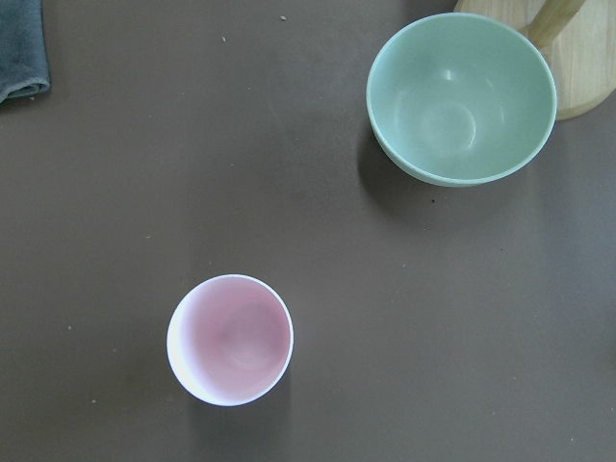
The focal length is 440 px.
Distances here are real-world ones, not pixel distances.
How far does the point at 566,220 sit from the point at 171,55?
1.197ft

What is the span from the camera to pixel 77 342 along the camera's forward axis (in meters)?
0.35

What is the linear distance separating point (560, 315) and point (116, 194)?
37.0 cm

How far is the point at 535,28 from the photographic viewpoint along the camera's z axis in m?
0.36

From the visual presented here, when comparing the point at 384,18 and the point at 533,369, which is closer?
the point at 533,369

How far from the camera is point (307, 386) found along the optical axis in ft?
1.11

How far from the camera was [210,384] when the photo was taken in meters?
0.28

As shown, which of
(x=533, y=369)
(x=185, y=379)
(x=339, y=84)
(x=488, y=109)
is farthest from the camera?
(x=339, y=84)

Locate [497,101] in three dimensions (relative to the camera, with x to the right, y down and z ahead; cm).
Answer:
(14.9, -10.2, 35.3)

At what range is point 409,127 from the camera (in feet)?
1.20

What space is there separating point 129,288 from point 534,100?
1.132 feet

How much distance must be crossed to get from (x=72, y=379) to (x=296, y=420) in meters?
0.18

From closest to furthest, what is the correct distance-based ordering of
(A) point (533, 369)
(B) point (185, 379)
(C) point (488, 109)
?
(B) point (185, 379) < (A) point (533, 369) < (C) point (488, 109)

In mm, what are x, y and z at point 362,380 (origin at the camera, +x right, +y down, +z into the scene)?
(40, 115, 338)

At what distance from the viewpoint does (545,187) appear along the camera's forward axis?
36.1cm

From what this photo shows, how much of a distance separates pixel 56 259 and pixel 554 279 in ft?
1.32

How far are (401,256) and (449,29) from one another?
17.8 centimetres

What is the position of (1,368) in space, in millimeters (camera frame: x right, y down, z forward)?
(-245, 111, 353)

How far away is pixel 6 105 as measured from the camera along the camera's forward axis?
400 millimetres

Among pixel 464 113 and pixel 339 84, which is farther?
pixel 339 84

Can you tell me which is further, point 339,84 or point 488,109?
point 339,84

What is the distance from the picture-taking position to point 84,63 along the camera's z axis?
15.92 inches

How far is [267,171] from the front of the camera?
0.38 meters
